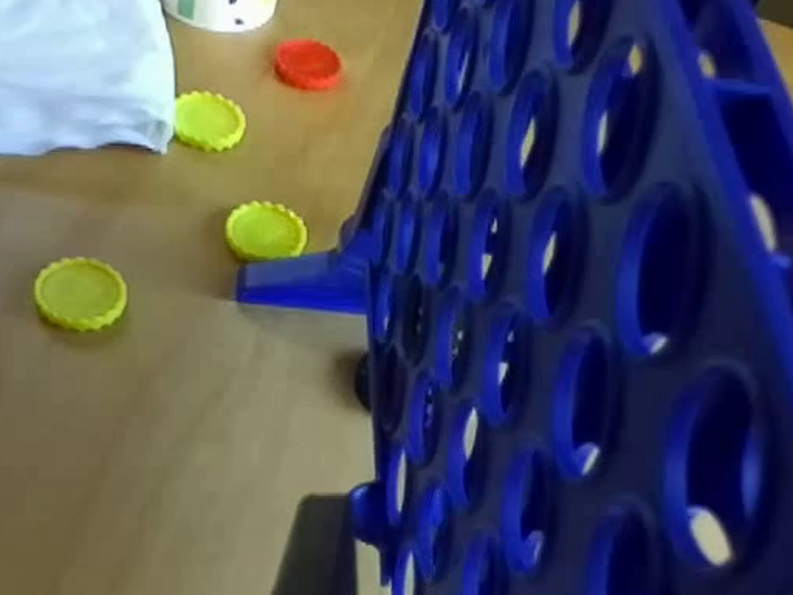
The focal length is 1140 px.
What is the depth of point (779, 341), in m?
0.130
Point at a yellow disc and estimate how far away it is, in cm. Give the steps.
Pixel: (79, 284)
Edge pixels: (34, 294), (126, 294)
Span in the image = 126 - 34 = 92 px
Actual span ≈ 3.2 cm
Depth = focal length × actual span / span in the image = 1140 × 3.2 / 92 = 39.7 cm
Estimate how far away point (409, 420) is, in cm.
31.6
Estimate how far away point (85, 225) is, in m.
0.446
